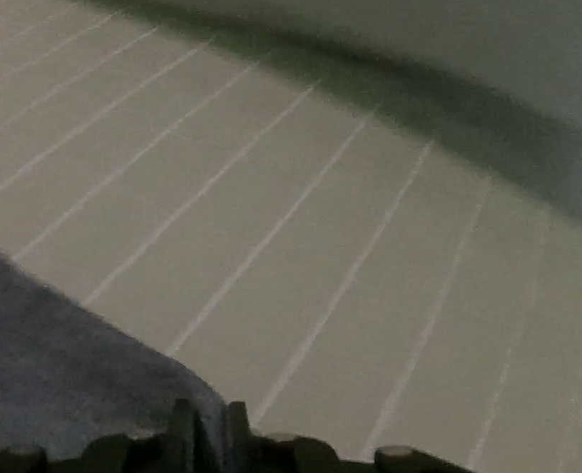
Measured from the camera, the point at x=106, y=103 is 27.4 cm away.
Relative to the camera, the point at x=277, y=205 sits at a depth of 24.5 cm.
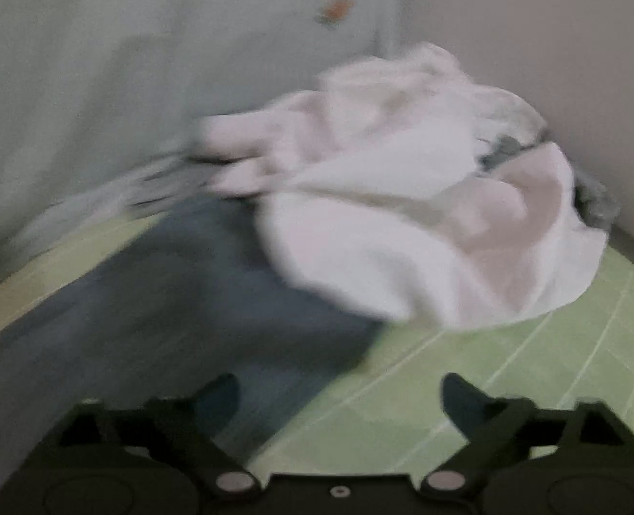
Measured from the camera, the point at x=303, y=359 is 22.0 cm away.
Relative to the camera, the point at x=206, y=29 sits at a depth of 29.5 cm.
